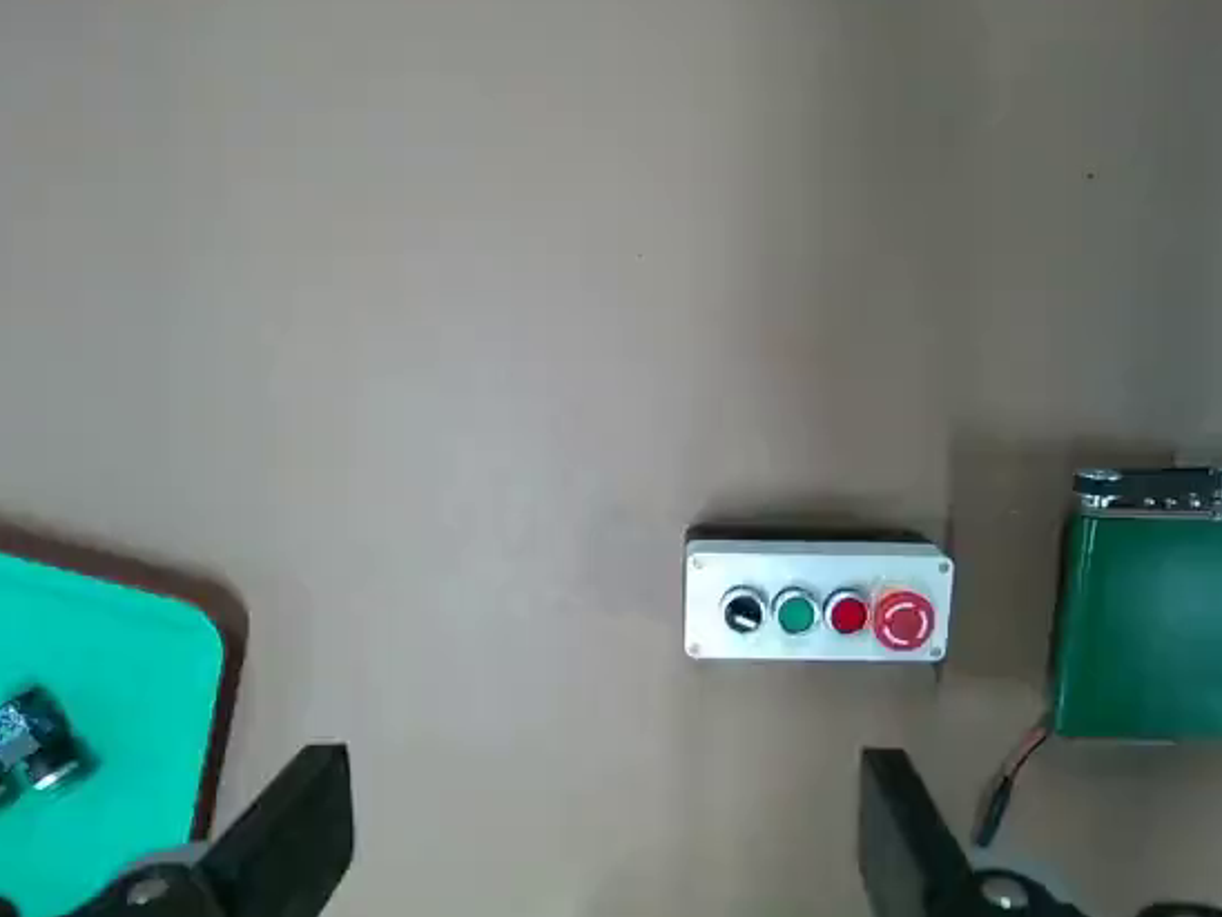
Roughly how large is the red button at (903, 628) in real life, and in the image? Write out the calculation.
Real size ≈ 3.8 cm
Opposite edges: (903, 590), (903, 650)
Apparent size = 650 - 590 = 60 px
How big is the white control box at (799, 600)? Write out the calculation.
Real size ≈ 17.0 cm
Opposite edges: (684, 598), (950, 603)
Apparent size = √((950 - 684)² + (603 - 598)²) = 266 px
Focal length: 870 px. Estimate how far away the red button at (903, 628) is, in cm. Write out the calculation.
Distance from the camera = focal length × real size / apparent size = 870 × 3.8 / 60 = 55.1 cm
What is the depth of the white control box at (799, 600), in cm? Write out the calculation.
Distance from the camera = focal length × real size / apparent size = 870 × 17.0 / 266 = 55.6 cm
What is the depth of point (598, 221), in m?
0.573
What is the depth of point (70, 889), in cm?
67.1
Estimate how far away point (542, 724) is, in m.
0.648
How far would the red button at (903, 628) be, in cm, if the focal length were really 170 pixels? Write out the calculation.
Distance from the camera = focal length × real size / apparent size = 170 × 3.8 / 60 = 10.8 cm
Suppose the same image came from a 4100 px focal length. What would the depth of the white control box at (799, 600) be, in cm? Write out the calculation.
Distance from the camera = focal length × real size / apparent size = 4100 × 17.0 / 266 = 262.0 cm
